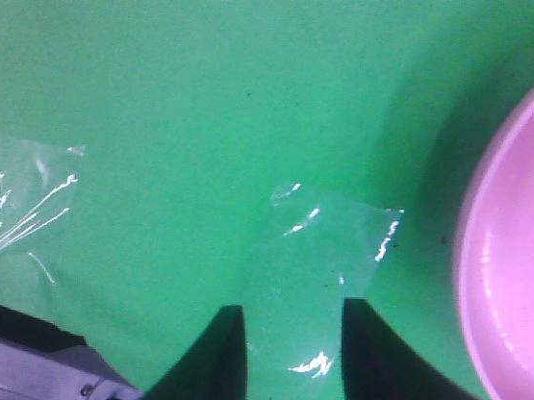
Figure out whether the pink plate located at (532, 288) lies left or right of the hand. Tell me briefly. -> The pink plate located at (532, 288) lies to the gripper's right.
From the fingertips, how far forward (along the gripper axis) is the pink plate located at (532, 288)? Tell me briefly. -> The axial distance from the jaws to the pink plate located at (532, 288) is 10.0 cm.
